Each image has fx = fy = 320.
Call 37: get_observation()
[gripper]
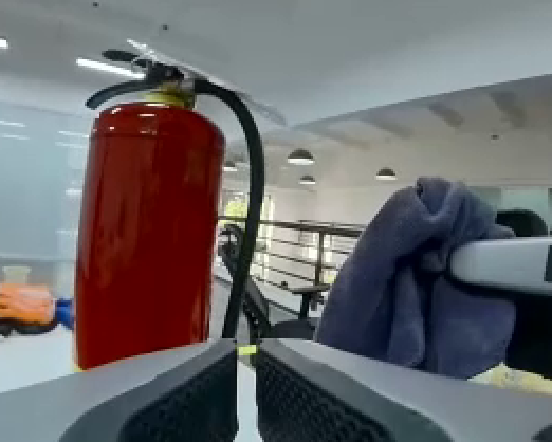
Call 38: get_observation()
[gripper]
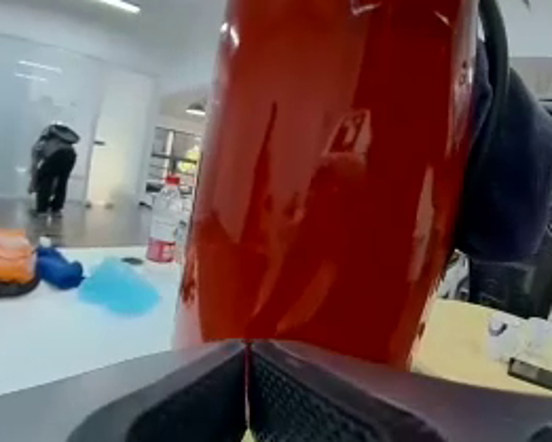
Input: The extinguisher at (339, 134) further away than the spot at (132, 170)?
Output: No.
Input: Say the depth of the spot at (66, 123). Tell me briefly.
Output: Maybe 13.2 feet.
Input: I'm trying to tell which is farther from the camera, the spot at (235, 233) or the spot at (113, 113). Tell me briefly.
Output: My answer is the spot at (113, 113).
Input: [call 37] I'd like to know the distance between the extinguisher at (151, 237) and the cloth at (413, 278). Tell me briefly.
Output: Best guess: 0.6 feet.
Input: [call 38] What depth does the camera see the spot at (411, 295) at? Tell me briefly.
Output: Around 0.4 feet.
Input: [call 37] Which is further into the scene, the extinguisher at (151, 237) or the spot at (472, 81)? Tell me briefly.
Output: Farther: the spot at (472, 81)
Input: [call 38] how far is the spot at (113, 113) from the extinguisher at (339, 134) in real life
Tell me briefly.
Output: Close to 17.7 feet.
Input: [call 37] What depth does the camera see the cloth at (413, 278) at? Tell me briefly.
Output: Estimated at 0.6 feet.
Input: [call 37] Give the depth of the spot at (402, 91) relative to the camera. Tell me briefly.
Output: Depth: 9.1 feet.
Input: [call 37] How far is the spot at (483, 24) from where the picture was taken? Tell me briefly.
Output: About 7.0 feet from the camera.
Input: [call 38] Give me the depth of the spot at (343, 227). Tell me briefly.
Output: Maybe 0.4 feet.
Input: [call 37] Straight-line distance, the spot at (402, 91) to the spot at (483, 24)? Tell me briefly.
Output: About 3.0 feet, straight-line.
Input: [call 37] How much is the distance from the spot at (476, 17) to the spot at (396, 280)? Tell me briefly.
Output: That's roughly 10.1 feet.
